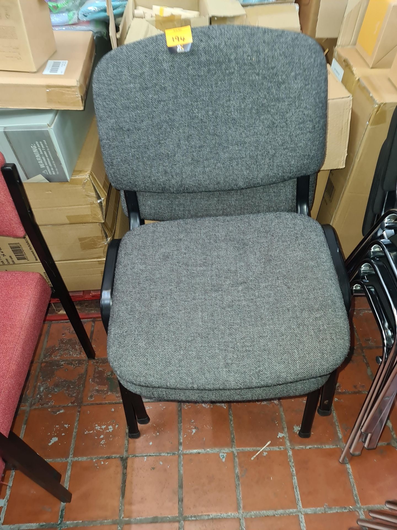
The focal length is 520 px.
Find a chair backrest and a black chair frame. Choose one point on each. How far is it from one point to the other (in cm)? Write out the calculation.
Chair backrest: pixel (212, 113), depth ≈ 102.3 cm
Black chair frame: pixel (312, 398), depth ≈ 111.5 cm
Difference across the image ≈ 62.2 cm
Depth difference = 111.5 - 102.3 = 9.2 cm
Straight-line distance = sqrt(difference across the image^2 + depth difference^2) = sqrt(62.2^2 + 9.2^2) = 62.9 cm
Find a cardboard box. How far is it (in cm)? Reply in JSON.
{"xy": [75, 191], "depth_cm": 126.6}
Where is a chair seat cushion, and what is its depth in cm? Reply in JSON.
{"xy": [226, 308], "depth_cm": 98.1}
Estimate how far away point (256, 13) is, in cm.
137.5
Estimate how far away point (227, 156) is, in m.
1.065
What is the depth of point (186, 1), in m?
1.435
